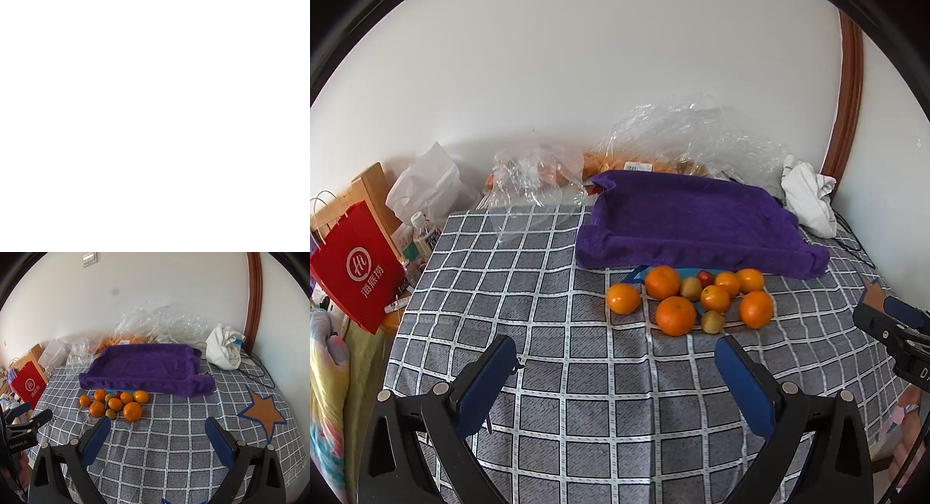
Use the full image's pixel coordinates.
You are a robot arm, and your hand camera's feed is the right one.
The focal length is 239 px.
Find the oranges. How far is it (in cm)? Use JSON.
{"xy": [674, 314], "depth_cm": 22.2}
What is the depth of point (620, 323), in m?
0.243
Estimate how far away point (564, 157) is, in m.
0.415
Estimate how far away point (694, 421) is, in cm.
16.9
